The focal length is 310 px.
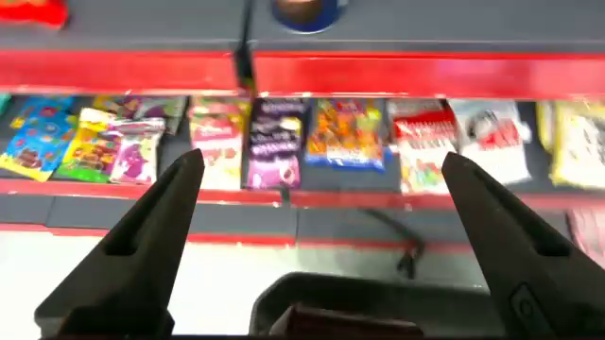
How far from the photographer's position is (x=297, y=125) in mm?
650

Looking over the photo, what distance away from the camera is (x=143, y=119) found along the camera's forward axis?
647 mm

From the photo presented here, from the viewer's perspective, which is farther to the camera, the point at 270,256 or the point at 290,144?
the point at 270,256

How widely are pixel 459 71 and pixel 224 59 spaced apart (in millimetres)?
195

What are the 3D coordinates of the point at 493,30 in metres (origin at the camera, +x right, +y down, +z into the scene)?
(0.154, -0.114, 0.245)

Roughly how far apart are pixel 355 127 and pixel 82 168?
54.9 centimetres

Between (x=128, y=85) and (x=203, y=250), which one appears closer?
(x=128, y=85)

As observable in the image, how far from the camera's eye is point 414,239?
984 millimetres

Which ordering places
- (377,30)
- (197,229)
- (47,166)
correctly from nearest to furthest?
(377,30) → (47,166) → (197,229)

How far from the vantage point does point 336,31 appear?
0.821 ft

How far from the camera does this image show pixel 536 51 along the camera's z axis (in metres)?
0.243

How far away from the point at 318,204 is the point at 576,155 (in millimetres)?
522

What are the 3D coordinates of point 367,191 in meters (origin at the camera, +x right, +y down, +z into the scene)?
(0.132, 0.035, 0.622)

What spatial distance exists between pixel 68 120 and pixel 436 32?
0.741m

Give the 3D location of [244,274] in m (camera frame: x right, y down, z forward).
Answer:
(-0.185, 0.327, 1.005)

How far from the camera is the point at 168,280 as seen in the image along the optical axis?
95 mm

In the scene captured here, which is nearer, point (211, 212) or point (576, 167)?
point (576, 167)

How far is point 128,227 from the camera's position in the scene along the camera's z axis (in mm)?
88

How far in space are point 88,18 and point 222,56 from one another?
5.14 inches

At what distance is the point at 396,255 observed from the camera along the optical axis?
1.015 metres

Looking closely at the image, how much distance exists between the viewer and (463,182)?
0.113 metres

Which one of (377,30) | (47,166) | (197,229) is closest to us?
(377,30)

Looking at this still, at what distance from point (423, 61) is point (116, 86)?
0.277m
